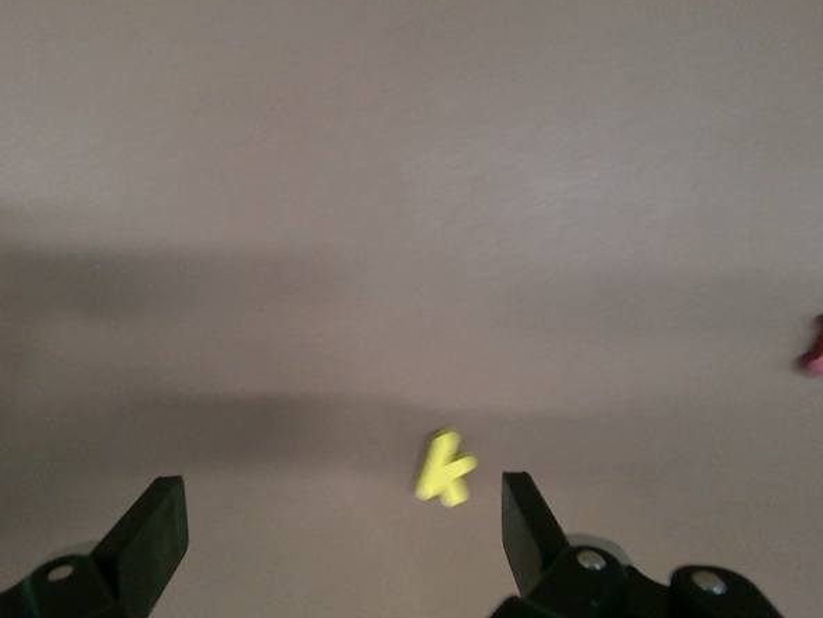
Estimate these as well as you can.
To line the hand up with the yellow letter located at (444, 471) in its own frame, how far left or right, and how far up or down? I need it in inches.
right 1.7 inches and down 1.7 inches

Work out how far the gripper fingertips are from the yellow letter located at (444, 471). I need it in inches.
4.6 inches

